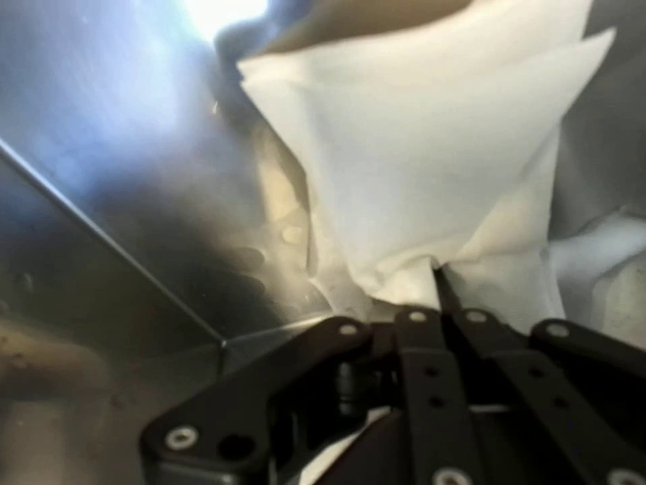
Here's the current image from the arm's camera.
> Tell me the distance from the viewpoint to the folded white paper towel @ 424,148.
around 0.125 m
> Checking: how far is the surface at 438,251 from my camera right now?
around 0.146 m
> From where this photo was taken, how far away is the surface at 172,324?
around 0.183 m
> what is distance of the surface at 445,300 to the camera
around 0.142 m
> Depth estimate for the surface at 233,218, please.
around 0.147 m
